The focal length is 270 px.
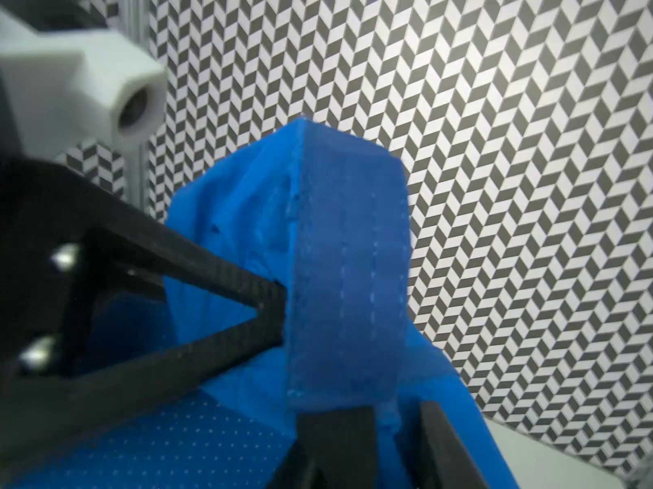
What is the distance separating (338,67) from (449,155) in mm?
224

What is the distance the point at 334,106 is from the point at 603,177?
0.418 metres

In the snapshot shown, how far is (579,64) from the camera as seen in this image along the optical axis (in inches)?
13.49

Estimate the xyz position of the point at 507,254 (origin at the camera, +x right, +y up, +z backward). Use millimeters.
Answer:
(303, -15, -435)

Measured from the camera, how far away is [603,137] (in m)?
0.353

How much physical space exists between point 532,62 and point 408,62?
0.168 metres

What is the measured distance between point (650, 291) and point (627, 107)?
0.850 feet

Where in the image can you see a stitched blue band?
(345,276)

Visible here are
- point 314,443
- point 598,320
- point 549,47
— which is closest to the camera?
point 314,443

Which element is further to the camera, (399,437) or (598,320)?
(598,320)

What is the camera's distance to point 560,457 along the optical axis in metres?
0.484

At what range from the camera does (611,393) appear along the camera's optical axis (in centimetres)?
42.9

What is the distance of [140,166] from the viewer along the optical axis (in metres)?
0.662

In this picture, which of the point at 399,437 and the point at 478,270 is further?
the point at 478,270

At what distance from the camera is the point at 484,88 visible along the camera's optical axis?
387mm

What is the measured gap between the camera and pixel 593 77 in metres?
0.341

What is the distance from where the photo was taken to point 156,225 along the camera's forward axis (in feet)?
0.280

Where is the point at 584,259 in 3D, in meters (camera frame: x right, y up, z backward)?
(0.406, -0.022, -0.397)
